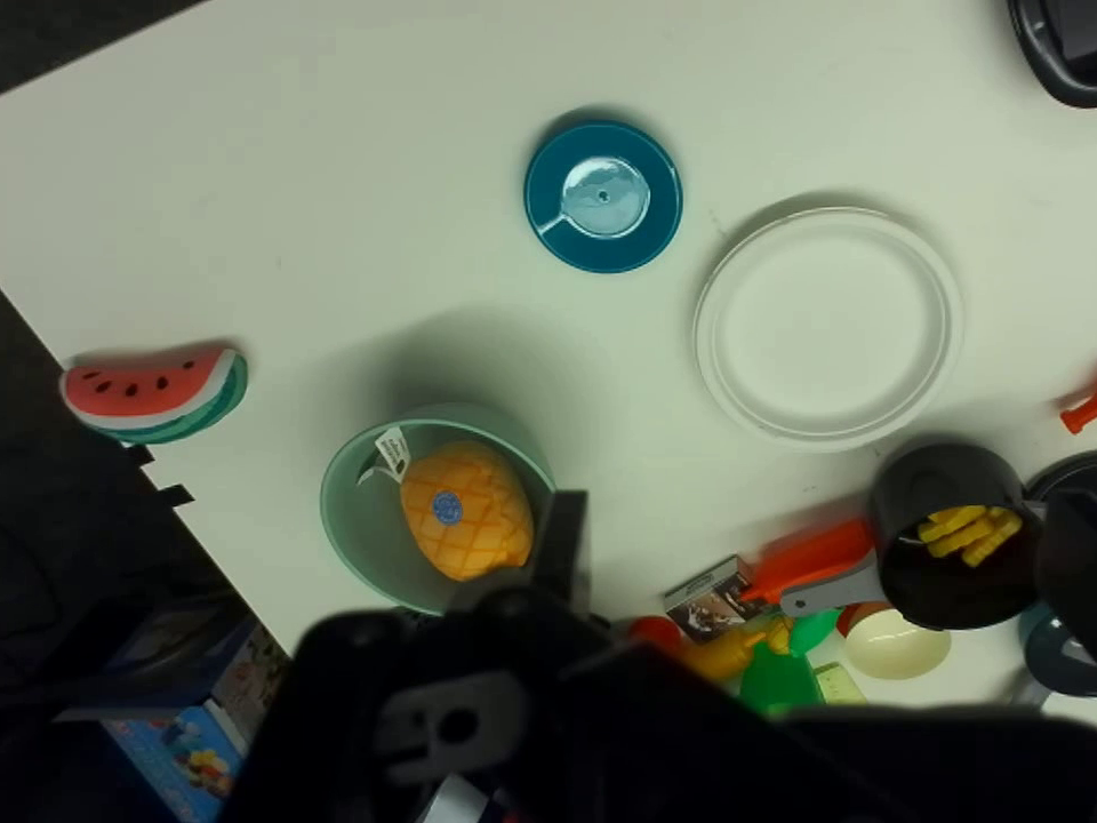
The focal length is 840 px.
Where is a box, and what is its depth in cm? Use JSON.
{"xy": [705, 607], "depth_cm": 67.7}
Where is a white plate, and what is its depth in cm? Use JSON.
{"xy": [826, 329], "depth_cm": 56.4}
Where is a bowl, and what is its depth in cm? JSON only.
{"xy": [365, 524], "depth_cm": 59.1}
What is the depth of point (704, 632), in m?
0.69
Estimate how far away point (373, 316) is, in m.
0.58
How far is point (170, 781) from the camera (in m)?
1.14
